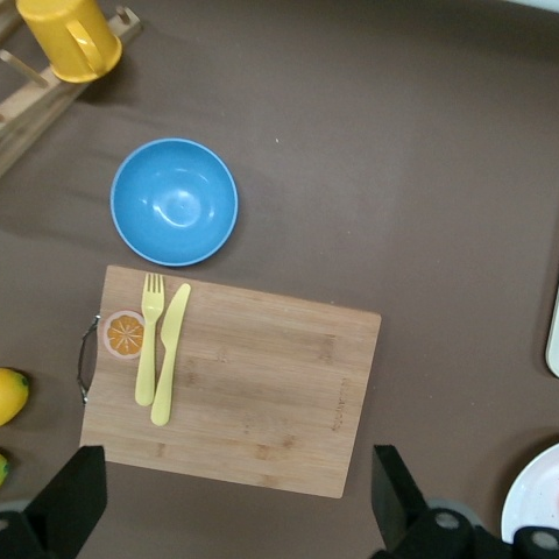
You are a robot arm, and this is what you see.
my fingertips and the orange at <122, 326>: how far apart? Measure in millimetres. A rough figure will do.
398 millimetres
